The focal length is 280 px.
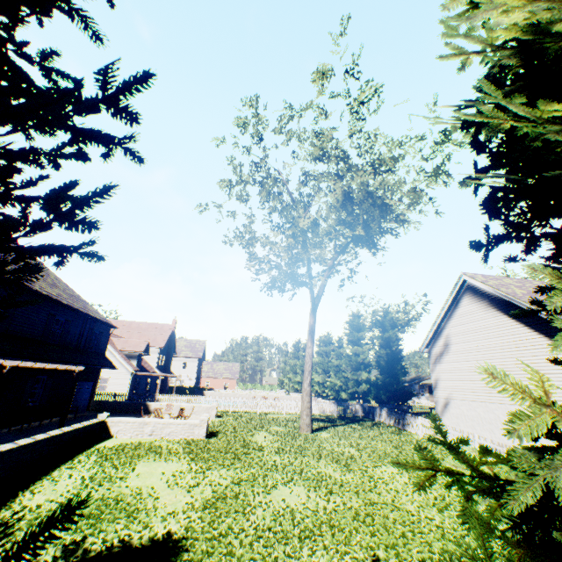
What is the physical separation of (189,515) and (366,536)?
4548 mm

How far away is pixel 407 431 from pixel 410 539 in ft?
52.3

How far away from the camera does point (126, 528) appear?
6801 mm

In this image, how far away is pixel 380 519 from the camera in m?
7.65

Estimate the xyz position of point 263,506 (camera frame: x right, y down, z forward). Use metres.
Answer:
(-0.49, 6.47, 8.07)

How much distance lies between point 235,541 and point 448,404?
17802 millimetres

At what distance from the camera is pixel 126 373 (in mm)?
31125

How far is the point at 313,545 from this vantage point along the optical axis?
6.54m

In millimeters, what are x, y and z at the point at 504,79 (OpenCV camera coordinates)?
(1647, -1485, 2070)

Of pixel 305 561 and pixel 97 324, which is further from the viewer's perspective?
pixel 97 324

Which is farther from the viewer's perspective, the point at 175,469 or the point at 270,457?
the point at 270,457

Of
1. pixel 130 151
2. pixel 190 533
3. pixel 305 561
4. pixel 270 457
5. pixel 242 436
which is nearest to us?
pixel 130 151

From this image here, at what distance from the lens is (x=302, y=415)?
728 inches

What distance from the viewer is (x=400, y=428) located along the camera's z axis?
22.1 meters

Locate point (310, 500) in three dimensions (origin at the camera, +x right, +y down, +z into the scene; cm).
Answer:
(88, 658, 841)

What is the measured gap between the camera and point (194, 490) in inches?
344

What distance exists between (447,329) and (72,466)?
71.3 feet

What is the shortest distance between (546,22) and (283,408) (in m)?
30.1

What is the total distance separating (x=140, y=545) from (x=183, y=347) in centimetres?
5921

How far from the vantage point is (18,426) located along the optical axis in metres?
15.1

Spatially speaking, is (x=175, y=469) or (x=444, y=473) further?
(x=175, y=469)

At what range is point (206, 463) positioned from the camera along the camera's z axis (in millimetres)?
10938

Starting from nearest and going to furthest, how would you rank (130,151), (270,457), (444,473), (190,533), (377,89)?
(130,151) < (444,473) < (190,533) < (270,457) < (377,89)
